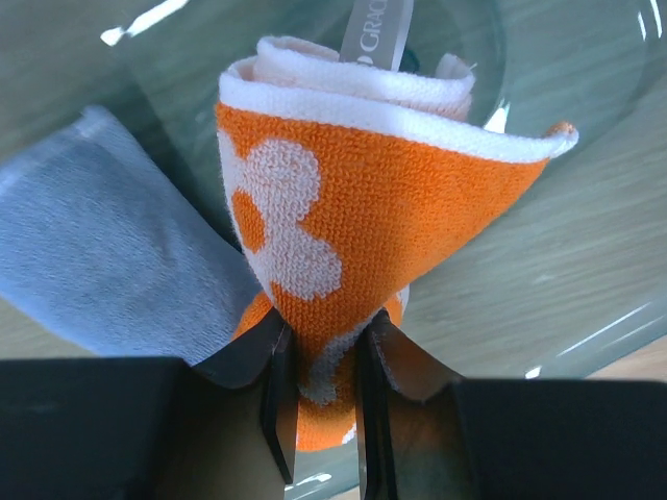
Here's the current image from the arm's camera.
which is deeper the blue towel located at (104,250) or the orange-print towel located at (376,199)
the blue towel
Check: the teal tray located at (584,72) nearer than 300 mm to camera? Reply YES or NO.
YES
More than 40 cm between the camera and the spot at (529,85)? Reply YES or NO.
NO
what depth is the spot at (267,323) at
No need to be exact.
10 cm
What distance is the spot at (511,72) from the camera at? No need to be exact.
19 cm
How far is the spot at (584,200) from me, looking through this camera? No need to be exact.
21 cm
